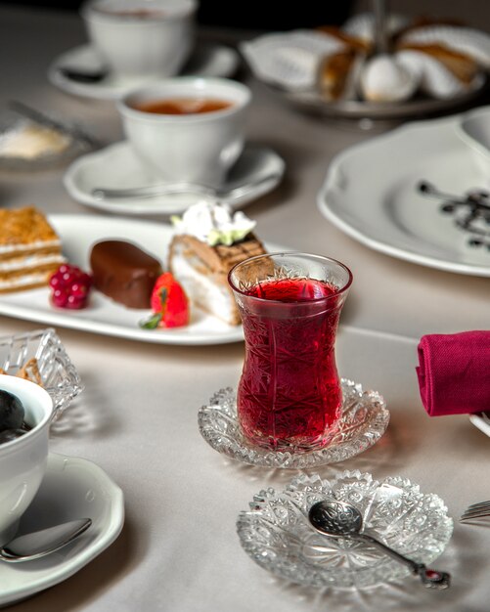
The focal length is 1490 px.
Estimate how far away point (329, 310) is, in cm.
76.1
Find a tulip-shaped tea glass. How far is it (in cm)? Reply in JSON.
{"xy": [289, 349], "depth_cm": 76.2}
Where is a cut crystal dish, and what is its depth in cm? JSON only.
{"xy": [344, 556], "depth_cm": 69.7}
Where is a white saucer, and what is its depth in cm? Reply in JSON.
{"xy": [134, 174], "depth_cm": 109.8}
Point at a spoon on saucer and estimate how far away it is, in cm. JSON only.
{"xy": [182, 190], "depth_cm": 104.8}
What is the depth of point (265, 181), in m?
1.057
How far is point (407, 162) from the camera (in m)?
1.079
